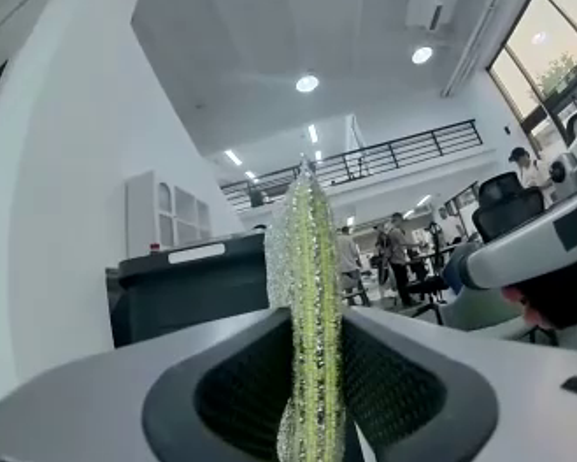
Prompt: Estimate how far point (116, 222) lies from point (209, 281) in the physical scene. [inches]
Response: 60.3 inches

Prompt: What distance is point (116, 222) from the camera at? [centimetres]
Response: 173.8 centimetres

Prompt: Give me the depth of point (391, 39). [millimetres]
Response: 4252 millimetres

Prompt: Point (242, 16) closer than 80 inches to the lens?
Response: no

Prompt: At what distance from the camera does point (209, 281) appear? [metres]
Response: 0.617 metres

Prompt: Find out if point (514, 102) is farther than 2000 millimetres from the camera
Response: yes

